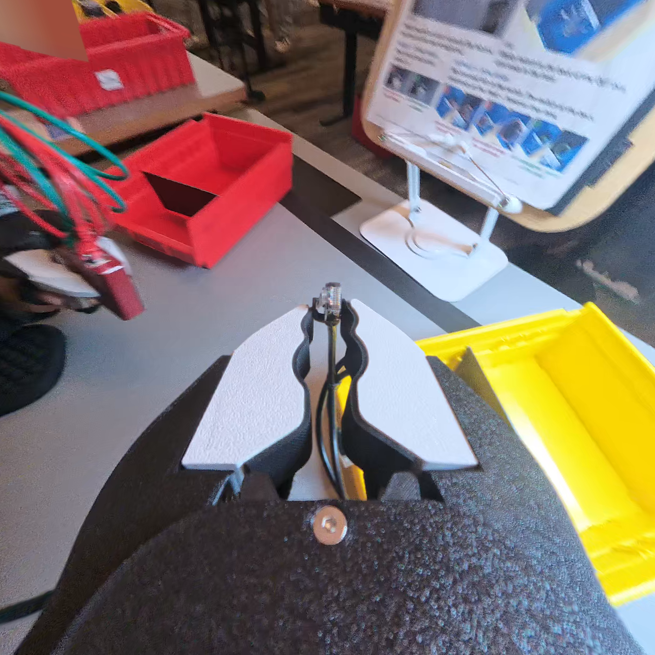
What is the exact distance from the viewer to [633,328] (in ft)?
4.017

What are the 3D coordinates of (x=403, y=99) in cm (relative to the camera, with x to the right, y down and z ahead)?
(10.0, -29.8, 36.9)

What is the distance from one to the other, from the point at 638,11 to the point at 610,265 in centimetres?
156.5

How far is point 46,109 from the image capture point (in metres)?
0.649

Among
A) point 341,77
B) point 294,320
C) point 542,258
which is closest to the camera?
point 294,320

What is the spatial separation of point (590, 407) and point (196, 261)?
1.825 ft

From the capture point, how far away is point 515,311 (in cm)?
42.7

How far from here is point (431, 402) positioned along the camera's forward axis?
7.7cm

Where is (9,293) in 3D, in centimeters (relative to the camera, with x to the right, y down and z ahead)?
(-35.0, -3.8, 31.6)

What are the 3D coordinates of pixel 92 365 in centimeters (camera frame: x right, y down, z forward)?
(-32.4, 5.2, 39.5)

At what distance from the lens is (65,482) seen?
1.049 ft

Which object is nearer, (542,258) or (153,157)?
(153,157)

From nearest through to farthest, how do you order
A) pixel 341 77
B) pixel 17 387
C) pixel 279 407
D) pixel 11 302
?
pixel 279 407
pixel 11 302
pixel 17 387
pixel 341 77

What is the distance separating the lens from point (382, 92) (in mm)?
385

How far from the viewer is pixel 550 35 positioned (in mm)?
259

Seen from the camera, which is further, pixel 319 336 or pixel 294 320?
pixel 319 336

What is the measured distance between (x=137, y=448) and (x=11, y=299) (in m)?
0.408

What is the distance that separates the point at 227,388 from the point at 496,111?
39.6cm

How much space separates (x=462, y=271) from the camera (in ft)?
1.531

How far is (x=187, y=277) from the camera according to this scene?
1.569ft

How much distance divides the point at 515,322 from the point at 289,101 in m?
3.041

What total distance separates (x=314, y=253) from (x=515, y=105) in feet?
1.045

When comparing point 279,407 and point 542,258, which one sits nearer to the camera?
point 279,407
